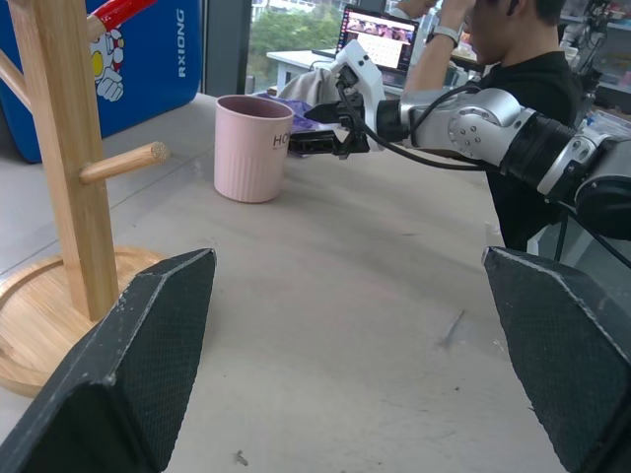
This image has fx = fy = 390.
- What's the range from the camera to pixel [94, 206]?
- 20.4 centimetres
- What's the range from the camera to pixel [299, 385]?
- 23.7 centimetres
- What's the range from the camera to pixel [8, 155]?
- 38.8 centimetres
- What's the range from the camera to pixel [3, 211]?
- 32.4 centimetres
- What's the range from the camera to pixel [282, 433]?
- 21.0 centimetres
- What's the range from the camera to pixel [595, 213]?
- 30.3 centimetres
